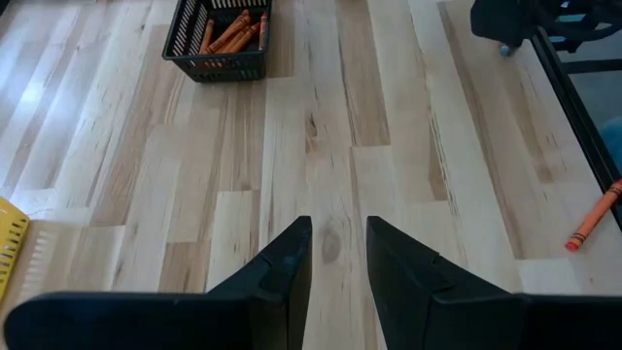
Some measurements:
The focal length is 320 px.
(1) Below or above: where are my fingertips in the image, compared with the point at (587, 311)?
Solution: above
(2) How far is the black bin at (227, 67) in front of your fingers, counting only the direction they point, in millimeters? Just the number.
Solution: 272
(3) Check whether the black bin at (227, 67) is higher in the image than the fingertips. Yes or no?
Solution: yes
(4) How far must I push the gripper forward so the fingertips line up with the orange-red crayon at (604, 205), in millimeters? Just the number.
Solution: 152
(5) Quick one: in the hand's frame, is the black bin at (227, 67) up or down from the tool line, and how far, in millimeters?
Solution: 51 up
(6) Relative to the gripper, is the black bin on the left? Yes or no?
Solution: yes
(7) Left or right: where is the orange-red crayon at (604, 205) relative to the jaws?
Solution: right
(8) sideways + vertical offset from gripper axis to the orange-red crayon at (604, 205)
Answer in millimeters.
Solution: 243 to the right / 60 down
